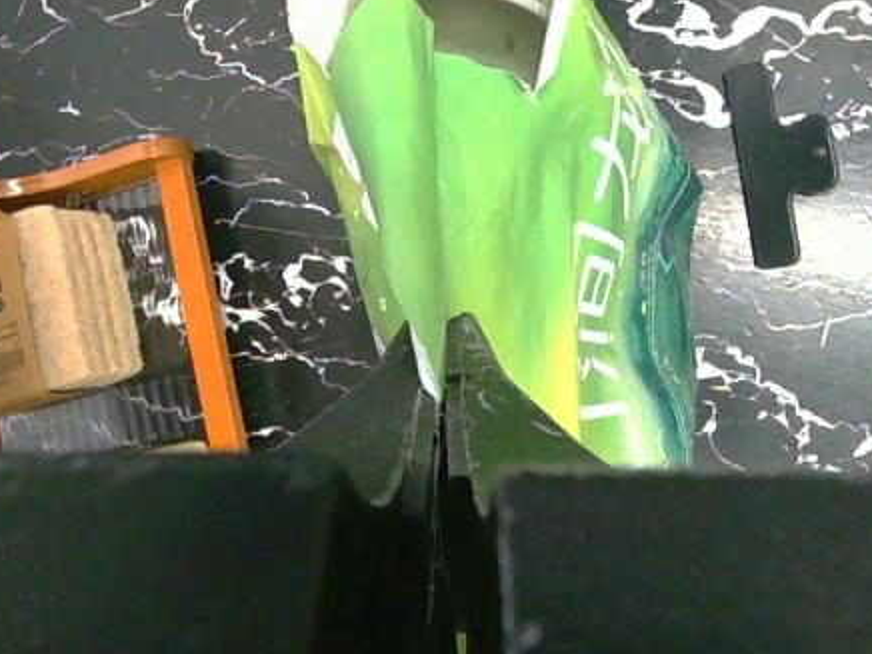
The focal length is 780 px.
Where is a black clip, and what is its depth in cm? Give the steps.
Location: (785, 163)
Edge pixels: (741, 170), (835, 154)
Size in pixels = √((835 - 741)² + (170 - 154)²) = 95 px
Physical size ≈ 4.4 cm
Depth = focal length · physical size / size in pixels = 780 · 4.4 / 95 = 36.1 cm
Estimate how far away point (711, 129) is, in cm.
39.6
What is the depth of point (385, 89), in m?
0.133
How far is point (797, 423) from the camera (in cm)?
37.5
